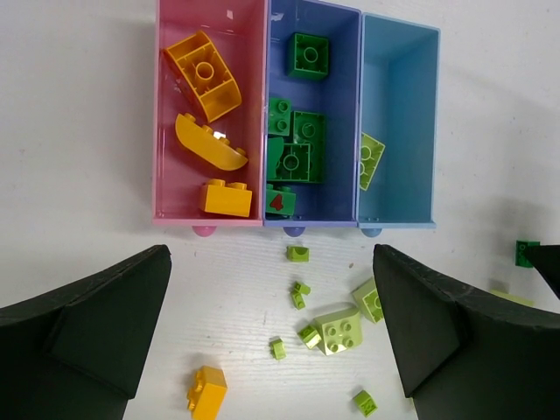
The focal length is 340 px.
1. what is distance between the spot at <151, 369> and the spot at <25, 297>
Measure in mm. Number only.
115
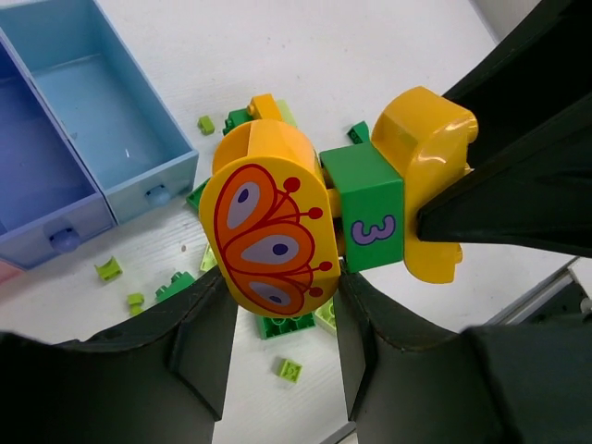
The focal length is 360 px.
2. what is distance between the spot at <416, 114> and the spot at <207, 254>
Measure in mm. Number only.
240
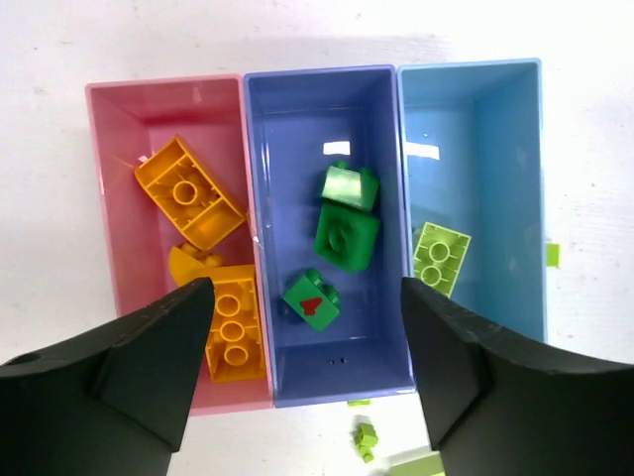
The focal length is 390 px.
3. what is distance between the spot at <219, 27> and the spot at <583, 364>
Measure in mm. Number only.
268
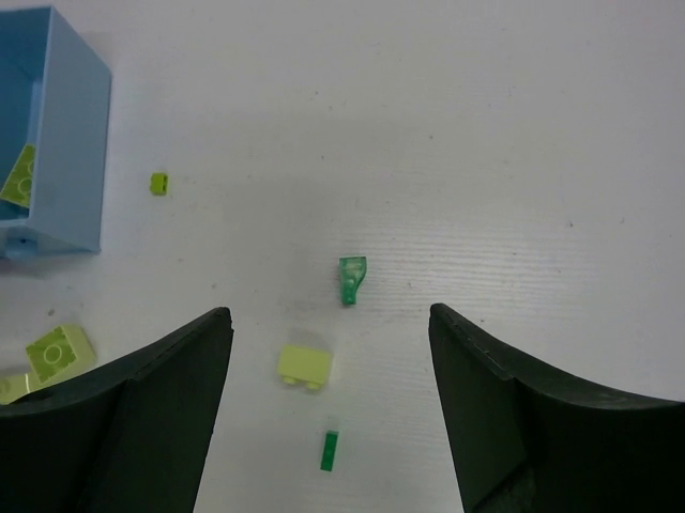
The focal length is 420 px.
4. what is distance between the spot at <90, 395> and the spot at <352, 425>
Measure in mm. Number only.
240
